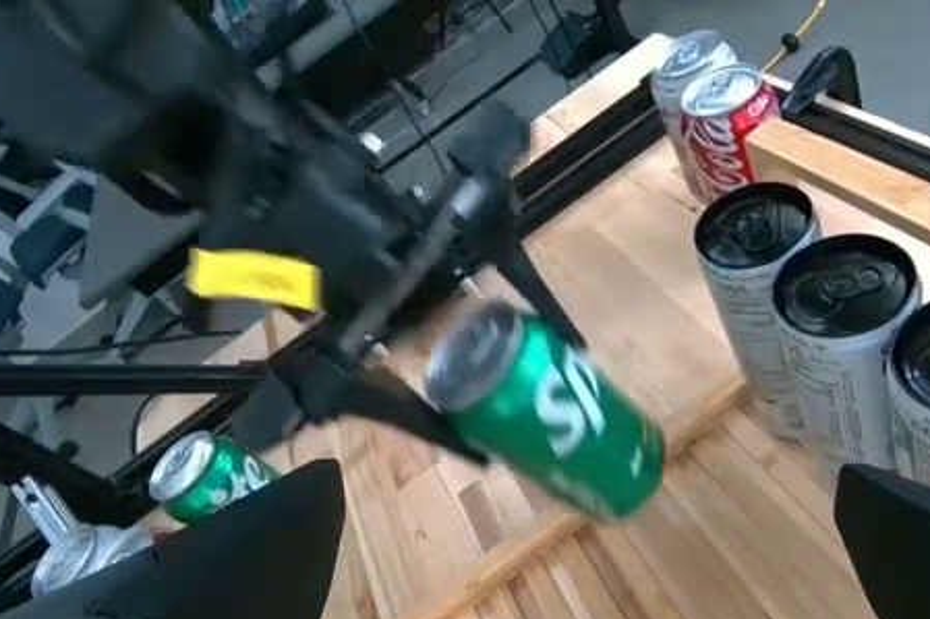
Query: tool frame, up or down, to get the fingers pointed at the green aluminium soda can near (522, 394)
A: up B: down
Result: B
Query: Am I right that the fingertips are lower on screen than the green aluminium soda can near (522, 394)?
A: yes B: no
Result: A
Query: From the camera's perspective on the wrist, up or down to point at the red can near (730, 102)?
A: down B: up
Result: B
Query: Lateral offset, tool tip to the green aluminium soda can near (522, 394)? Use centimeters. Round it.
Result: 2 cm left
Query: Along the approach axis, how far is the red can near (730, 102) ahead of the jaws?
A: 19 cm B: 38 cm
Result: B
